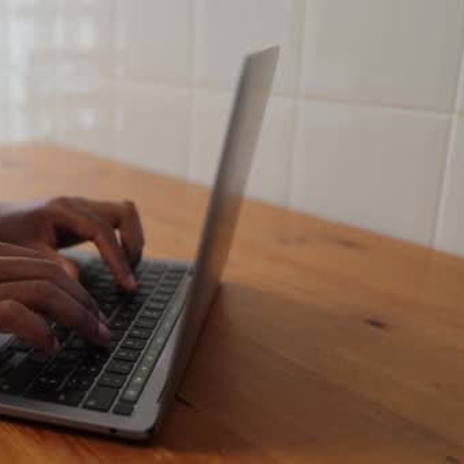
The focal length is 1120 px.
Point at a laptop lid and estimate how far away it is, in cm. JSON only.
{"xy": [224, 204], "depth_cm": 61.6}
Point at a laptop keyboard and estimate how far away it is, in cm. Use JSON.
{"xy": [90, 360], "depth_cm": 65.1}
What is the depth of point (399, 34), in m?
0.89
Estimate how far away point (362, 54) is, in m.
0.92
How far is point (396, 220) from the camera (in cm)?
93.2
